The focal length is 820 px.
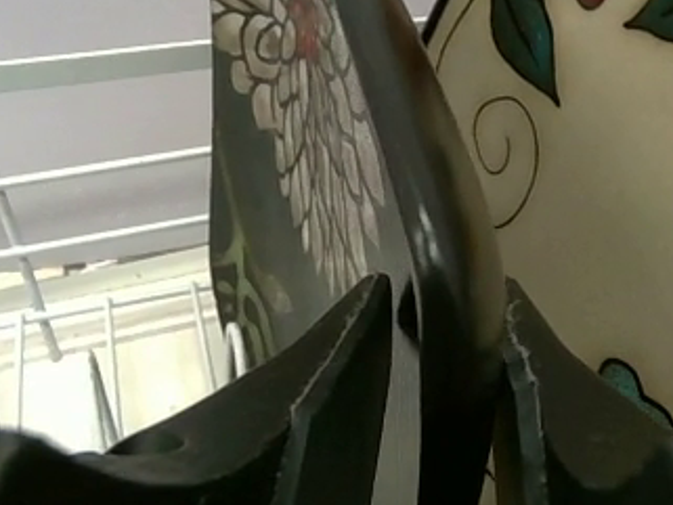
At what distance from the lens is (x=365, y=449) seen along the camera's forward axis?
0.126m

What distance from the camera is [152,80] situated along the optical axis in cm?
35.0

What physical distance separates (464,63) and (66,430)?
19.5cm

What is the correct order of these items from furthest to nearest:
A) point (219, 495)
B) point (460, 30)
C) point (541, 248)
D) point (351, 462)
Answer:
point (460, 30)
point (541, 248)
point (351, 462)
point (219, 495)

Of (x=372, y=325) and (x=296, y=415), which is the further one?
(x=372, y=325)

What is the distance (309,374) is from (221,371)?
231mm

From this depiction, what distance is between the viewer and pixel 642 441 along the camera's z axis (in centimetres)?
7.5

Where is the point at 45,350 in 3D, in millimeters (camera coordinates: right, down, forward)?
(-110, 37, 337)

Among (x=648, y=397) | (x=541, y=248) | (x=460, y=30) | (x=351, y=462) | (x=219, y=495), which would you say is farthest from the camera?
(x=460, y=30)

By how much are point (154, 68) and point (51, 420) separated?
0.133 metres

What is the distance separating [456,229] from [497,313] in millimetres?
14

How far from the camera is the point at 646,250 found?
161 millimetres

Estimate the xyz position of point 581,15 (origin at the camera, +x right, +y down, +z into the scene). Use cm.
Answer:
(5.7, -5.5, 18.2)

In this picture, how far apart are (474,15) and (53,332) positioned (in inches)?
8.54

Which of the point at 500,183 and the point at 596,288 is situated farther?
the point at 500,183

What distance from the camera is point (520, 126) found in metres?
0.201

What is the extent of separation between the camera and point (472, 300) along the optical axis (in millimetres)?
105

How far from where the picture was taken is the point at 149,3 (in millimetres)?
327

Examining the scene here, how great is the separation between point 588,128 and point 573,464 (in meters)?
0.125

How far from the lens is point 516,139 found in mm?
203

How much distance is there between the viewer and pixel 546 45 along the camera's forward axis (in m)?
0.192

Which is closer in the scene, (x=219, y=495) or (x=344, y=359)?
(x=219, y=495)

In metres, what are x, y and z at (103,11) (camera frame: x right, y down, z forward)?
(-0.087, -0.092, 0.324)
